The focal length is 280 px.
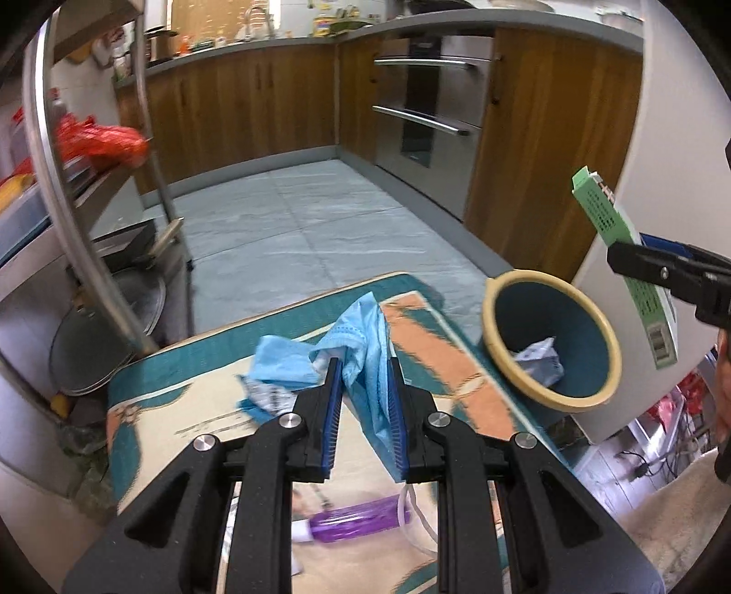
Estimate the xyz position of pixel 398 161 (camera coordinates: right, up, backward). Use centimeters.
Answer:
(14.5, 56.2, -104.1)

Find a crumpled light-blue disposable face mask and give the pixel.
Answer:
(366, 347)

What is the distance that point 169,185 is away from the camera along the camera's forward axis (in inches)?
46.97

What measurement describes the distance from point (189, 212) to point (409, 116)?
3.485ft

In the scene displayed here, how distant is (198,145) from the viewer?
114.0 centimetres

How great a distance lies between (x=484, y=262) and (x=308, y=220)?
64.7 centimetres

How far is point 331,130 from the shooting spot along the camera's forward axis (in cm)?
144.0

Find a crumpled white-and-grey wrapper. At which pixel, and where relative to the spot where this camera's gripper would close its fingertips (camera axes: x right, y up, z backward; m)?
[539, 363], offset (0.305, -0.075, -0.276)

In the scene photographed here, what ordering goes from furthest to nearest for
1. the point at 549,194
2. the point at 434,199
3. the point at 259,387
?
the point at 434,199, the point at 549,194, the point at 259,387

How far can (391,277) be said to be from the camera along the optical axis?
1.458 feet

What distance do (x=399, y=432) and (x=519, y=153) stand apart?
0.721 metres

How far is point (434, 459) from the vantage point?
0.063 metres

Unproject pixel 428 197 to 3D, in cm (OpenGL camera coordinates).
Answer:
(24.3, 37.9, -97.2)

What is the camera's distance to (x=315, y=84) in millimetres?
1194

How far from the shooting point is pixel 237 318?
0.680 m

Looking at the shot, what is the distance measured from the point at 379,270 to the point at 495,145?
493mm

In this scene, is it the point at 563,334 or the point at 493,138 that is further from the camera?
the point at 493,138

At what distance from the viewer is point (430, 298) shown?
1.353 feet

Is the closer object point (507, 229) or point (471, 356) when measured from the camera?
point (471, 356)

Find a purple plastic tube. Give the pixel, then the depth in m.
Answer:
[352, 526], 0.181 m
